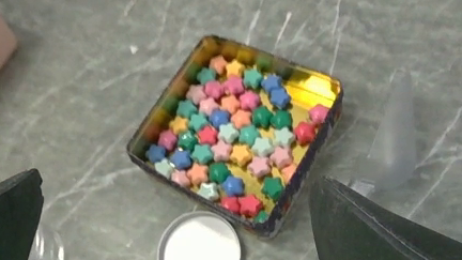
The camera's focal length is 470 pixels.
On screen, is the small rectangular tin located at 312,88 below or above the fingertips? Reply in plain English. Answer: The small rectangular tin located at 312,88 appears above the fingertips in the shot.
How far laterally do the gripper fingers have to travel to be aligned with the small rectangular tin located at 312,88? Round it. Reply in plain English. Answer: Best guess: 14 cm right.
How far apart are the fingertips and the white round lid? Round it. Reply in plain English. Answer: 34 cm in a straight line.
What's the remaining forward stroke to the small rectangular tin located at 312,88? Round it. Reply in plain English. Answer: Roughly 27 cm ahead of the tips.
